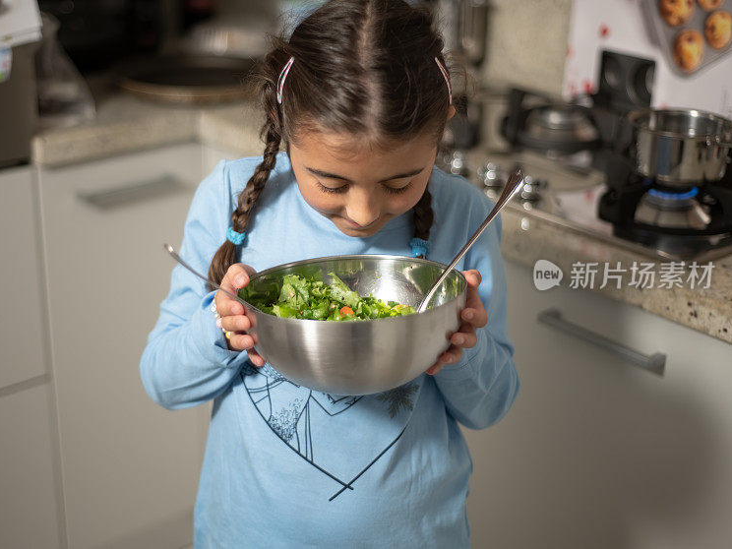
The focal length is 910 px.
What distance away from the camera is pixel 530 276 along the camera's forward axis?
1.25 metres

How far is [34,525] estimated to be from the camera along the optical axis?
1616 mm

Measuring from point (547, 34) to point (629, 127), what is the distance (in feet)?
1.35

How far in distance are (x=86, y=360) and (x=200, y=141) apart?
439mm

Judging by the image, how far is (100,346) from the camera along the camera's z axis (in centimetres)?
162

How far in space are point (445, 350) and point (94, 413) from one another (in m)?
1.03

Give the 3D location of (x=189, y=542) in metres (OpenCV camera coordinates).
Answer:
(-0.36, 0.54, 1.84)

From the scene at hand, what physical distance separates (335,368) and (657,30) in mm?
1037

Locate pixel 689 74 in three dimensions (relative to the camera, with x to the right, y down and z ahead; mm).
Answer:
(524, -325, 1477)

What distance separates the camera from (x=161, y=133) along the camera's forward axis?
1561mm

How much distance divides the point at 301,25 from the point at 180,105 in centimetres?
84

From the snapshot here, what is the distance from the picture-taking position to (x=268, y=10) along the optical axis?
2104 millimetres

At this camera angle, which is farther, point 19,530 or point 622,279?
point 19,530

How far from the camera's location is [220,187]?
3.11 ft

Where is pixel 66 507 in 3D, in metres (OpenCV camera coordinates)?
(-0.55, 0.42, 1.65)

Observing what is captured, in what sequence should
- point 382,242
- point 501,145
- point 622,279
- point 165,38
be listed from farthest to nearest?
point 165,38
point 501,145
point 622,279
point 382,242

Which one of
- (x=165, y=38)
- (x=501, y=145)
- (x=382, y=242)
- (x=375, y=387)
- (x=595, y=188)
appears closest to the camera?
(x=375, y=387)

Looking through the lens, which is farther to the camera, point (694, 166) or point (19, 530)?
point (19, 530)

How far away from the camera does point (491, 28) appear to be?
5.78 feet

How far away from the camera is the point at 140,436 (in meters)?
1.72

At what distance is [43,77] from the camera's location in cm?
157

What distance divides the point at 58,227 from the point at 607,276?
0.89 m
